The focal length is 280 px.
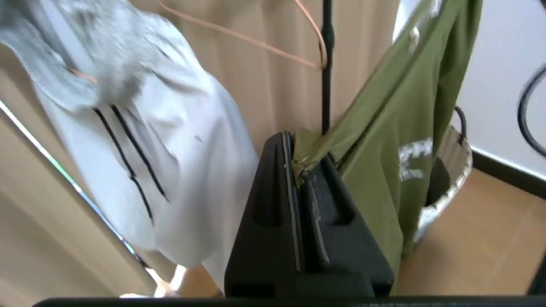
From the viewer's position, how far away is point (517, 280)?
0.938 meters

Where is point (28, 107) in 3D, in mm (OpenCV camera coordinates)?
(-432, -84, 509)

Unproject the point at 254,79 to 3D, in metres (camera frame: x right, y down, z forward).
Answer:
(-0.037, -0.231, 0.871)

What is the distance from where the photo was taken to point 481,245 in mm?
1033

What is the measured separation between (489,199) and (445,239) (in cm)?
31.2

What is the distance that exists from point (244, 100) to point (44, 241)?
0.657 m

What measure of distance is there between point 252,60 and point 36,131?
548 mm

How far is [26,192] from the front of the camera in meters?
0.623

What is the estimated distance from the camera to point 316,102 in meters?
1.106

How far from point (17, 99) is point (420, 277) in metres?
1.216

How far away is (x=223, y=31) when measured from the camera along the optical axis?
0.735 metres

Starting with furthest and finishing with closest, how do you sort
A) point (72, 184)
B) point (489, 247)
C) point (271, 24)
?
point (489, 247) → point (271, 24) → point (72, 184)

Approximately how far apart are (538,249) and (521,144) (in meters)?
0.403

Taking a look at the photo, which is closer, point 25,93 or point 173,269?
point 25,93

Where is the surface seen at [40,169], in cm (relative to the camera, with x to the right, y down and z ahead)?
(-47.0, 3.2, 58.2)

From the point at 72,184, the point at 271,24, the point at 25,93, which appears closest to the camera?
the point at 25,93

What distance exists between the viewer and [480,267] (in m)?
0.977

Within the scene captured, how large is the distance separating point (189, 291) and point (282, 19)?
3.224ft

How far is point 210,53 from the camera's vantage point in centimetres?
73.9

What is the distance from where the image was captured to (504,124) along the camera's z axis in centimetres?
112.4

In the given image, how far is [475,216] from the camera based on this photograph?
1119 millimetres

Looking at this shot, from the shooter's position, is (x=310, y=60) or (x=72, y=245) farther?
(x=310, y=60)

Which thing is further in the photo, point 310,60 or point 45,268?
point 310,60
